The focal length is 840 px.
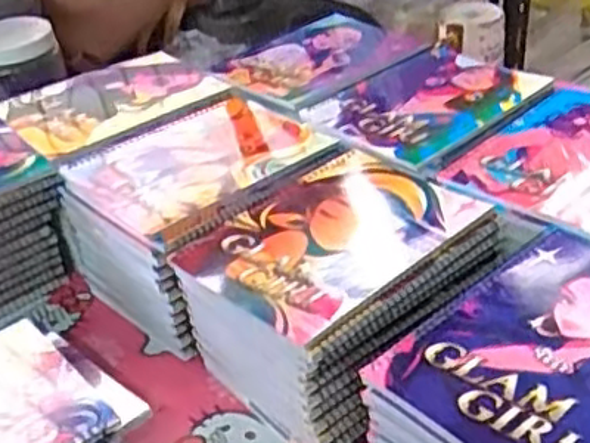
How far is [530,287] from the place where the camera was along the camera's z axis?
54.0 cm

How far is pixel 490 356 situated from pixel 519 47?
2.210 ft

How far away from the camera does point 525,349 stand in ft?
1.63

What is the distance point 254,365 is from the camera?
1.946 feet

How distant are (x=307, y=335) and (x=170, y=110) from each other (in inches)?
14.61

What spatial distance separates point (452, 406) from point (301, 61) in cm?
49.9

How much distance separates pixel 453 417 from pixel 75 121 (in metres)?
0.48

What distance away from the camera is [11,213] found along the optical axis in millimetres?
714

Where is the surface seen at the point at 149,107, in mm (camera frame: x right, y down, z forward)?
(-140, -111, 818)

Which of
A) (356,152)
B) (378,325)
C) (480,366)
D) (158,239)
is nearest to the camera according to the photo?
(480,366)

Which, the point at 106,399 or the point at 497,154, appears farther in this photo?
the point at 497,154

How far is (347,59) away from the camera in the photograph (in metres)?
0.88

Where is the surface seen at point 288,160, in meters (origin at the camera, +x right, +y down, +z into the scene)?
(-0.006, -0.052, 0.713)

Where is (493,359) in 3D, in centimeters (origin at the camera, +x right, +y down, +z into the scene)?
(11.7, 8.1, 49.1)

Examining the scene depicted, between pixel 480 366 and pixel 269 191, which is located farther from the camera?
pixel 269 191

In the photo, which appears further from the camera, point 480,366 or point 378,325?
point 378,325

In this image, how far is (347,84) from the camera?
82.7cm

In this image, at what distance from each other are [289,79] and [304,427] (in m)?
0.40

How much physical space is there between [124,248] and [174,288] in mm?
53

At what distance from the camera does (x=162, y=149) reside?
740 millimetres

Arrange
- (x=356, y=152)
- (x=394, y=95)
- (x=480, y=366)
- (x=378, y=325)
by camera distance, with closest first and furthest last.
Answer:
(x=480, y=366) → (x=378, y=325) → (x=356, y=152) → (x=394, y=95)

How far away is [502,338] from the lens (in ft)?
1.66

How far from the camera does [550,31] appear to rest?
1.24 m
